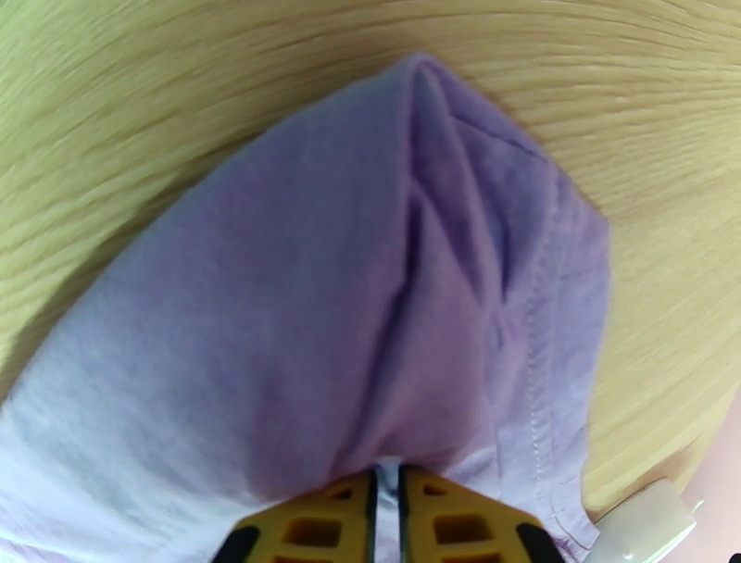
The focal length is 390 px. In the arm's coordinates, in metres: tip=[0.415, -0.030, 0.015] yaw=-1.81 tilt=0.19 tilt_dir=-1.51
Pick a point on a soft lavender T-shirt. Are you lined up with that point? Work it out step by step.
Soft lavender T-shirt: pixel (379, 284)
Spot straight below the gripper: (389, 485)
Offset right in the picture ≈ -0.003 m
Offset up in the picture ≈ 0.057 m
Picture right, in the arm's axes = (cos(yaw), sin(yaw)) = (cos(-1.81), sin(-1.81)) = (-0.237, -0.972)
Picture up, in the arm's axes = (-sin(yaw), cos(yaw)) = (0.972, -0.237)
Move = offset right * picture right + offset up * picture up = -0.003 * (-0.237, -0.972) + 0.057 * (0.972, -0.237) = (0.056, -0.011) m
Target = tip + move = (0.415, -0.030) + (0.056, -0.011) = (0.471, -0.041) m
Length of the move = sqrt(0.056^2 + (-0.011)^2) = 0.057 m
Lined up (within 0.02 m)? 0.057 >= 0.02, so no
